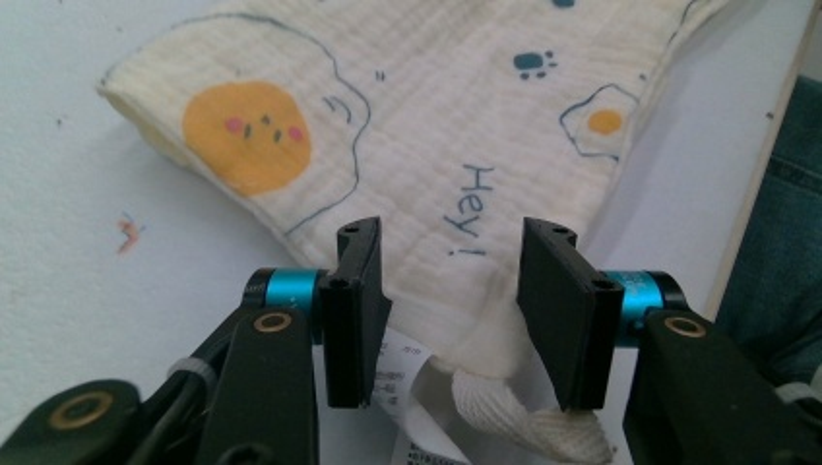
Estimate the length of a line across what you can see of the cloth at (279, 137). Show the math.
Actual span: about 14.5 cm
Endpoints: (102, 92), (592, 217)
Span in pixels = sqrt((592 - 102)^2 + (217 - 92)^2) = 506 px
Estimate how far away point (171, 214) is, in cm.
12.5
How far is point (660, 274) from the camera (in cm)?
8.0
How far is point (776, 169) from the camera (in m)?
0.26
